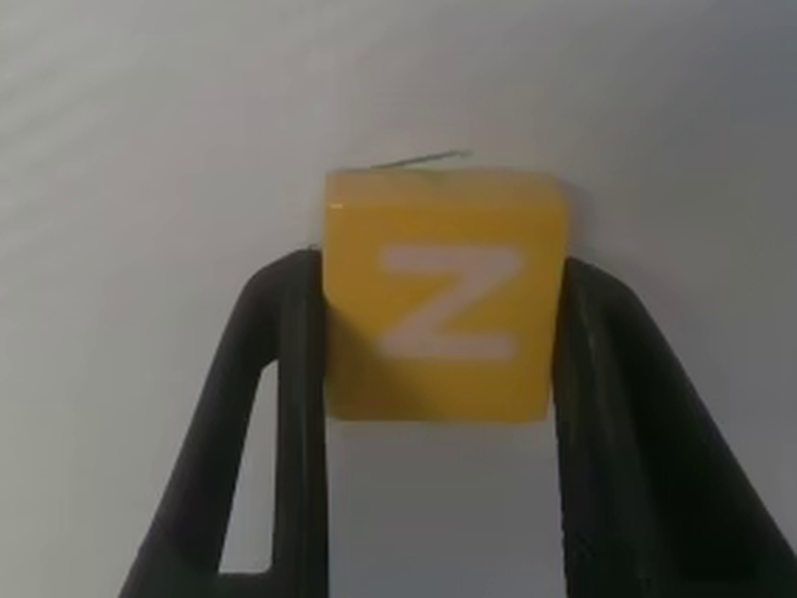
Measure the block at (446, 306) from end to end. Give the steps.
True span ≈ 3.3 cm
Edges: (446, 169), (446, 419)
Span in pixels = 419 − 169 = 250 px
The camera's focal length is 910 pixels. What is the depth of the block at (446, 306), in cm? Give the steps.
Depth = focal length × true span / span in pixels = 910 × 3.3 / 250 = 12.0 cm
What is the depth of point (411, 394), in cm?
12.1
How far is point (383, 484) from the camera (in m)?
0.144
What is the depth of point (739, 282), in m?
0.133
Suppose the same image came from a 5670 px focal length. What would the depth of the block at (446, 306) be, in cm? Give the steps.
Depth = focal length × true span / span in pixels = 5670 × 3.3 / 250 = 74.8 cm
